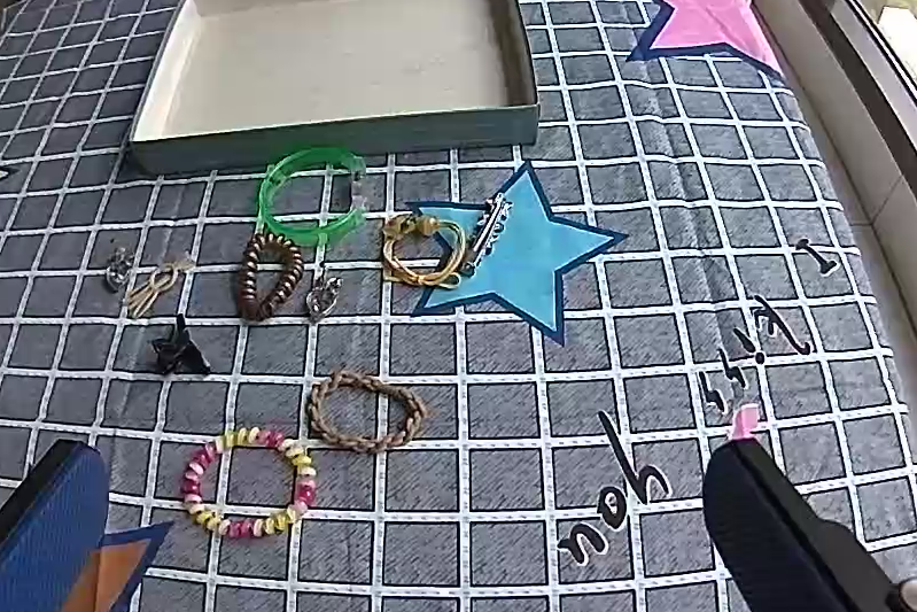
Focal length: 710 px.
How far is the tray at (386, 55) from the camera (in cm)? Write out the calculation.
Actual size ≈ 30.8 cm
Edges: (149, 78), (527, 46)
Size in the image = √((527 - 149)² + (78 - 46)²) = 379 px
Depth = focal length × actual size / size in the image = 710 × 30.8 / 379 = 57.7 cm
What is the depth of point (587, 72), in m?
0.524
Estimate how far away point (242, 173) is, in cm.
49.6
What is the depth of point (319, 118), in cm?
51.8
